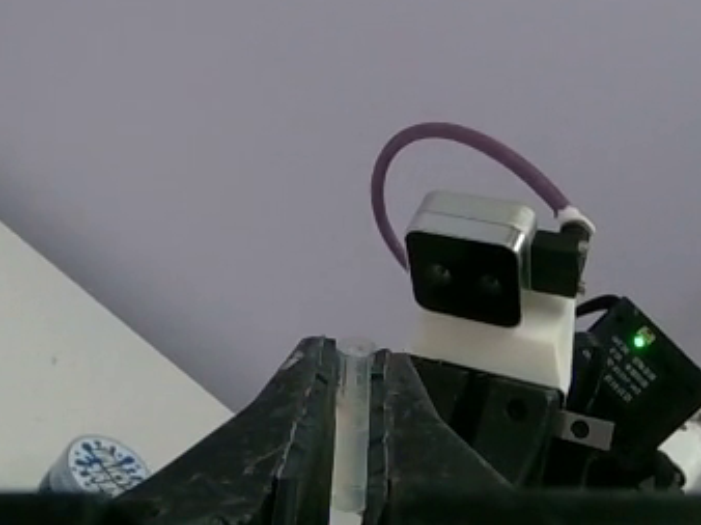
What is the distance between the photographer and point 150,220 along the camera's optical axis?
84.1 centimetres

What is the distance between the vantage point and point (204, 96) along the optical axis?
2.640ft

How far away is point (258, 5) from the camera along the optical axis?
777mm

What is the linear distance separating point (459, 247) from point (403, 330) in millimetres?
545

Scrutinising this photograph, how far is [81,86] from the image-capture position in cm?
82.9

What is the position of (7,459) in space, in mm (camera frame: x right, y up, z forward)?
(-242, -139, 580)

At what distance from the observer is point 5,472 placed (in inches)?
22.44

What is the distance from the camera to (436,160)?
772mm

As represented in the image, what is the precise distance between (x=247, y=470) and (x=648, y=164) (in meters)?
0.703

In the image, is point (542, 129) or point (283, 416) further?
point (542, 129)

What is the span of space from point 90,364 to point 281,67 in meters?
0.326

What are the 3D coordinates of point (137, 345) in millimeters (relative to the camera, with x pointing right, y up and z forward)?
(-209, -82, 810)

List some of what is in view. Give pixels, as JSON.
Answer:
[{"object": "clear pen cap", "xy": [349, 416]}]

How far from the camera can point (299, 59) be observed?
2.553 feet

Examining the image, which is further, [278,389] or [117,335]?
[117,335]

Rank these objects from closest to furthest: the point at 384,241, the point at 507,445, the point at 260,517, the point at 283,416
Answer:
1. the point at 260,517
2. the point at 283,416
3. the point at 507,445
4. the point at 384,241

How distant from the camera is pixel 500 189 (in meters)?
0.764

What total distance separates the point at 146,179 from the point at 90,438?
1.161ft
